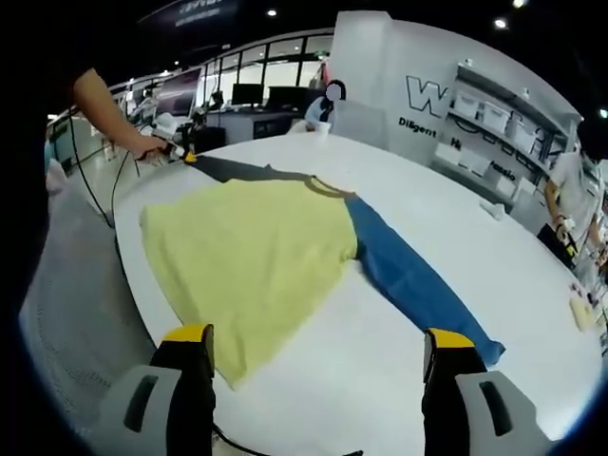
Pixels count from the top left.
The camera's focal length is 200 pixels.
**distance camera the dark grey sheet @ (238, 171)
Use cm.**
The dark grey sheet @ (238, 171) sits about 51.0 cm away.

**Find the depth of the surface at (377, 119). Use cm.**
Roughly 125.0 cm.

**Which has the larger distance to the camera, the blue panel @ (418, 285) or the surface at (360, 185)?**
The surface at (360, 185) sits farther back.

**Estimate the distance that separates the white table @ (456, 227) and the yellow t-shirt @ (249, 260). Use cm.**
I get 51.0 cm.

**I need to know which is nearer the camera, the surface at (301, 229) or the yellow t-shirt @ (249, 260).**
Looks like the yellow t-shirt @ (249, 260).

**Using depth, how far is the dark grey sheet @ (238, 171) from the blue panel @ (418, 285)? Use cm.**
Close to 51.0 cm.

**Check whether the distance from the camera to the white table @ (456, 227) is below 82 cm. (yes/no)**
yes

